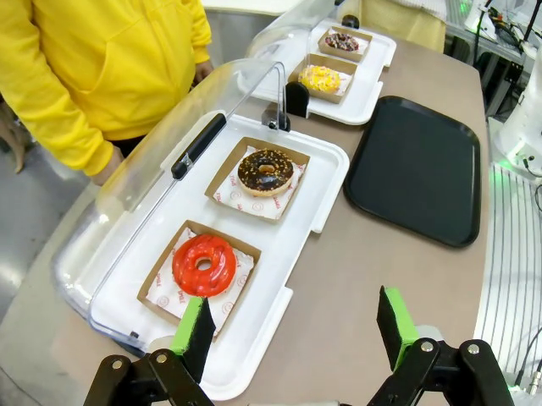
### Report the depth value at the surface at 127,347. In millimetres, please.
331 millimetres

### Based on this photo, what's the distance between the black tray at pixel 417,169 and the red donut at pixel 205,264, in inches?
16.7 inches

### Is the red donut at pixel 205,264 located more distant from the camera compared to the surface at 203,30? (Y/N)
N

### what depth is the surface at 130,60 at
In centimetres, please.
50.0 centimetres

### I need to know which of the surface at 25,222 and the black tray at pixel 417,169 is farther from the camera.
The surface at 25,222

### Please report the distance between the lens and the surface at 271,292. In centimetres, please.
41.9 centimetres

